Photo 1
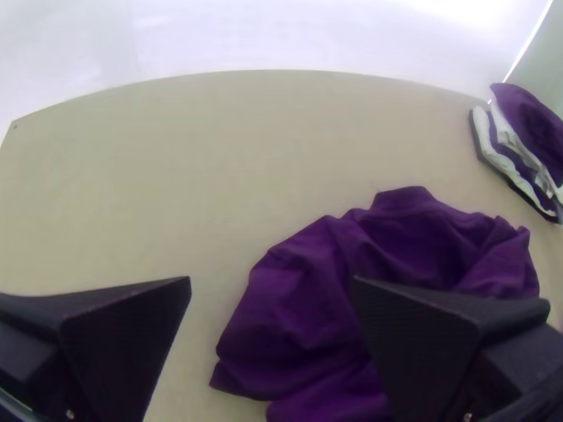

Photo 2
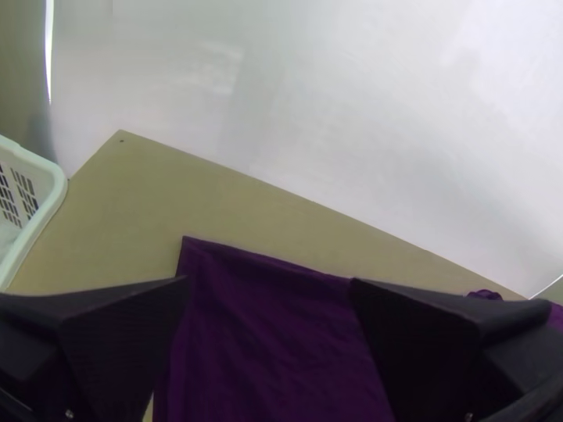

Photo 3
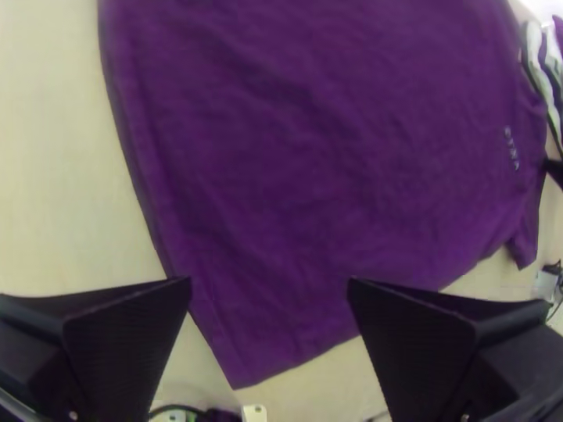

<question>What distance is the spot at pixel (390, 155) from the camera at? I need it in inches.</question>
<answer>9.3</answer>
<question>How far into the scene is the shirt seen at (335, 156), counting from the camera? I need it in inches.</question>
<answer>8.7</answer>
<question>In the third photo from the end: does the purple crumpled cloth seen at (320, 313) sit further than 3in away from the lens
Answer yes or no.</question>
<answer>Yes</answer>
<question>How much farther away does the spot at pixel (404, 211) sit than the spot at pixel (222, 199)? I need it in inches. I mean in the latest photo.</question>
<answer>1.6</answer>
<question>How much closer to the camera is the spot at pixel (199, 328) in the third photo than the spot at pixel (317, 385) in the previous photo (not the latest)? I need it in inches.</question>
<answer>1.3</answer>
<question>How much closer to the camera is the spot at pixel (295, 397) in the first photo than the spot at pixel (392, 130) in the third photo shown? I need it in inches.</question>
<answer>2.9</answer>
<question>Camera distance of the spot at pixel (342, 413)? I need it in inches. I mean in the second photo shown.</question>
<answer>9.1</answer>
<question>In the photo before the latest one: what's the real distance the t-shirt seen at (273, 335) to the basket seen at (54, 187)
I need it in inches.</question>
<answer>13.2</answer>
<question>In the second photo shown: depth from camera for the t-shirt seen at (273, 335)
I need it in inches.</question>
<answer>10.8</answer>
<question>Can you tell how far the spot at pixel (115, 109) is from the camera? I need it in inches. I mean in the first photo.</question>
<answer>12.7</answer>
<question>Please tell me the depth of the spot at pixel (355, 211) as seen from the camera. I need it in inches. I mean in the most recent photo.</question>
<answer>9.2</answer>
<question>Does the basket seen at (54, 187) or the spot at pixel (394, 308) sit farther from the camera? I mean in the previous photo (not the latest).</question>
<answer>basket seen at (54, 187)</answer>
